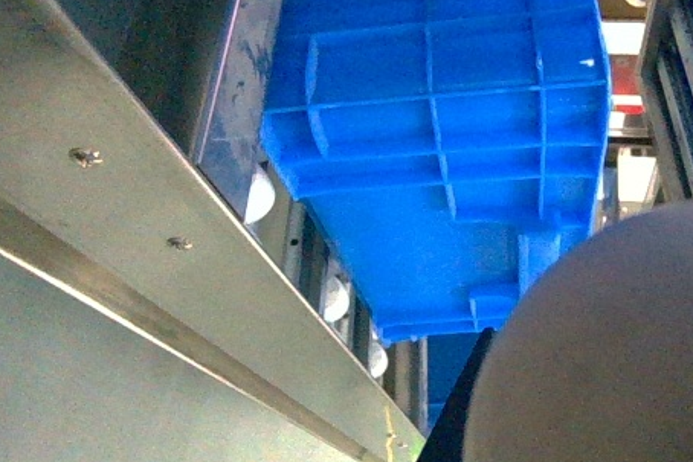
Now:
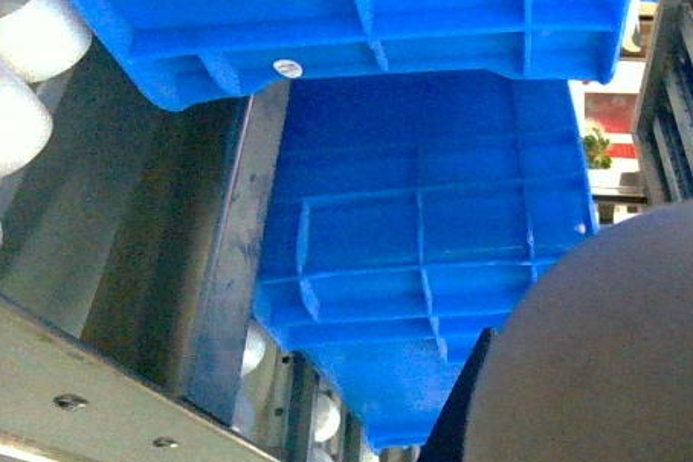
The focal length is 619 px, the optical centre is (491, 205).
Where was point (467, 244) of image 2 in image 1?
[477, 74]
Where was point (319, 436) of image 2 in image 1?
[329, 315]
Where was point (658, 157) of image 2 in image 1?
[663, 97]
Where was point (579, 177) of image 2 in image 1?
[587, 10]
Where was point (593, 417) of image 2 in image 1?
on the gripper
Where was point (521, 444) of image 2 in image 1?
on the gripper
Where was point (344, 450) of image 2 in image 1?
[353, 337]
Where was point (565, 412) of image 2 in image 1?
on the gripper
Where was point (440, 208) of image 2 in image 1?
[449, 41]
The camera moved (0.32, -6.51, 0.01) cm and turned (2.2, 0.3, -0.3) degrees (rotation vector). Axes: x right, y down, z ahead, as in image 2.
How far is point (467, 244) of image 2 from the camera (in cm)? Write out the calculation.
Same point in image 1: (477, 74)
Lens distortion: small
With the camera's turn undone = (477, 74) rotated by (-2.2, -0.3, 0.3) degrees = (474, 99)
Parallax in y = 99 - 244 = -145 px
Pixels from centre = 99 - 205 = -106 px
Depth = (focal length * move down - pixels from centre * move ahead) / parallax = (619 * (-6.51) - (-106) * 0.01) / (-145) = (-4029.69 - (-1.06)) / (-145) = -4028.63 / (-145) = 27.8 cm
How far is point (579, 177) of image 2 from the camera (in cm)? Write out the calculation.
Same point in image 1: (587, 10)
Lens distortion: small
With the camera's turn undone = (587, 10) rotated by (-2.2, -0.3, 0.3) degrees = (584, 36)
Parallax in y = 36 - 177 = -141 px
Pixels from centre = 36 - 205 = -169 px
Depth = (focal length * move down - pixels from centre * move ahead) / parallax = (619 * (-6.51) - (-169) * 0.01) / (-141) = (-4029.69 - (-1.69)) / (-141) = -4028 / (-141) = 28.6 cm
